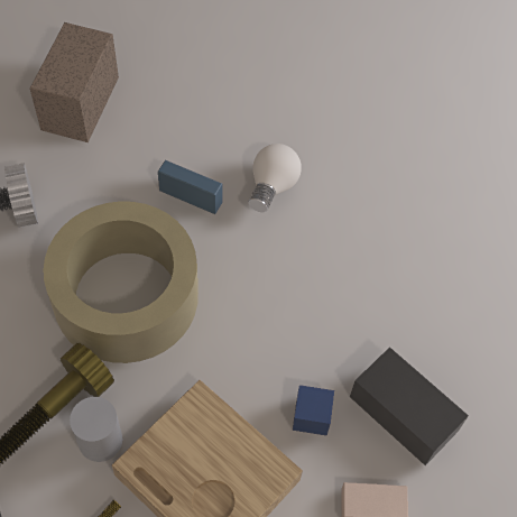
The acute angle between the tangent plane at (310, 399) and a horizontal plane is 0 deg.
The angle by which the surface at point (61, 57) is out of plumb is 90 deg.
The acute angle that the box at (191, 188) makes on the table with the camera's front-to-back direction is 68 deg.
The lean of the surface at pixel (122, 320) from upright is 90 deg.
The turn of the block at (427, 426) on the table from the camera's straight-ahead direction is 49 deg.
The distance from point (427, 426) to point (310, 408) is 3 inches.
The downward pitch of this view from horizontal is 60 deg.
